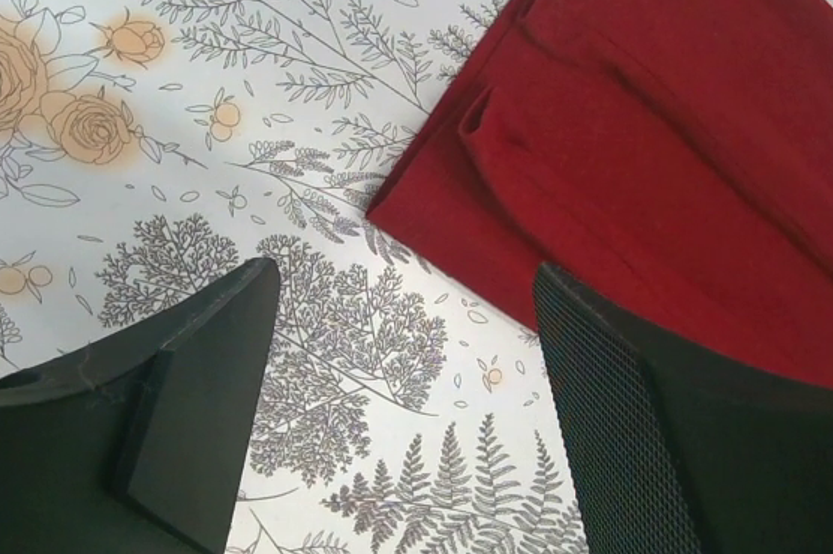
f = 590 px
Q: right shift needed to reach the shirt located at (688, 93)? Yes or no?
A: yes
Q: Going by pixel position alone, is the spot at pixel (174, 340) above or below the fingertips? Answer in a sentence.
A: The spot at pixel (174, 340) appears below the fingertips in the image.
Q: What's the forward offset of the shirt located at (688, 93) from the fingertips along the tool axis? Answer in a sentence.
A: Looking down the gripper's axis, the fingertips are behind the shirt located at (688, 93) by 0.146 meters.
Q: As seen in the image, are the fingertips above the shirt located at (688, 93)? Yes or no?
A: No.
